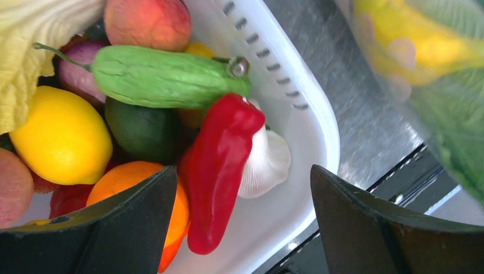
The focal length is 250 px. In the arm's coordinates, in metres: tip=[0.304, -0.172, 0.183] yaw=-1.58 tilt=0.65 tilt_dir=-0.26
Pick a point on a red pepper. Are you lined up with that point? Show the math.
Red pepper: pixel (216, 157)
Spot straight below the gripper: (234, 150)
Error right in the picture ≈ -0.013 m
Error up in the picture ≈ -0.005 m
Picture right, in the arm's axes = (cos(yaw), sin(yaw)) = (cos(-1.58), sin(-1.58)) = (-0.009, -1.000)
Picture up, in the arm's axes = (-sin(yaw), cos(yaw)) = (1.000, -0.009)
Move = error right · picture right + error up · picture up = -0.013 · (-0.009, -1.000) + (-0.005) · (1.000, -0.009) = (-0.005, 0.013) m
Target = tip + move = (0.304, -0.172) + (-0.005, 0.013) = (0.299, -0.159) m
Distance to move = √((-0.005)² + 0.013²) = 0.014 m
Lined up (within 0.02 m)? 0.014 < 0.02, so yes
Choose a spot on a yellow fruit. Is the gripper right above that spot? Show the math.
Yellow fruit: pixel (63, 145)
Spot straight below the gripper: (234, 150)
Error right in the picture ≈ -0.129 m
Error up in the picture ≈ 0.004 m
Picture right, in the arm's axes = (cos(yaw), sin(yaw)) = (cos(-1.58), sin(-1.58)) = (-0.009, -1.000)
Picture up, in the arm's axes = (-sin(yaw), cos(yaw)) = (1.000, -0.009)
Move = error right · picture right + error up · picture up = -0.129 · (-0.009, -1.000) + 0.004 · (1.000, -0.009) = (0.005, 0.129) m
Target = tip + move = (0.304, -0.172) + (0.005, 0.129) = (0.309, -0.043) m
Distance to move = √(0.005² + 0.129²) = 0.129 m
Lined up (within 0.02 m)? 0.129 ≥ 0.02, so no
